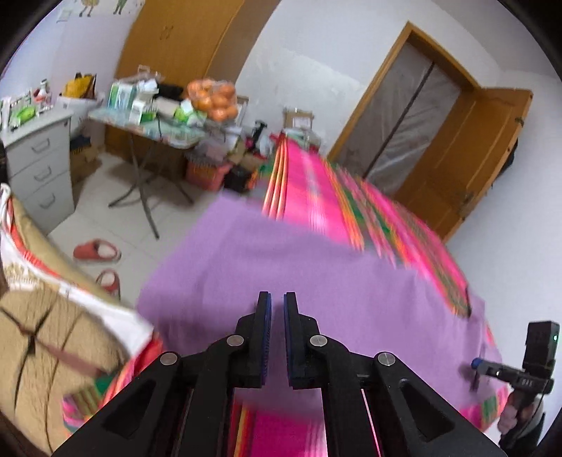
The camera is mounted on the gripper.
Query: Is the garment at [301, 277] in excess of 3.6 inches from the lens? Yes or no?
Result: Yes.
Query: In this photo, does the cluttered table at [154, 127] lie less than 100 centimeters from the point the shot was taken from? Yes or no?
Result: Yes.
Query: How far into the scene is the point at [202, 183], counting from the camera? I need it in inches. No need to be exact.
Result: 57 inches.
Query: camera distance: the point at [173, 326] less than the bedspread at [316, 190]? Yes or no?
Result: Yes.
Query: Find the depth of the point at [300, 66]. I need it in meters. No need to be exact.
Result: 1.25 meters.
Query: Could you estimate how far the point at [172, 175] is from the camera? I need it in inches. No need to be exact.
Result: 52 inches.
